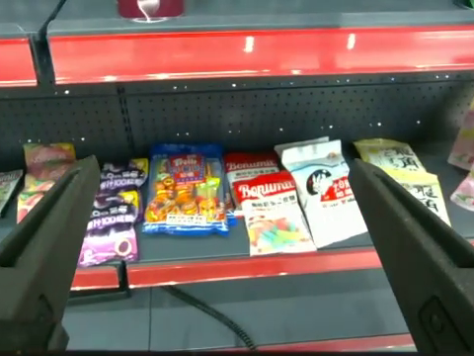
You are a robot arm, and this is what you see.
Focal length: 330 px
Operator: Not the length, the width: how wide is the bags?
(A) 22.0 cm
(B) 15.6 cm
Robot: (B)
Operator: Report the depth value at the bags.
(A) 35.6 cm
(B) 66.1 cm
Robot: (B)
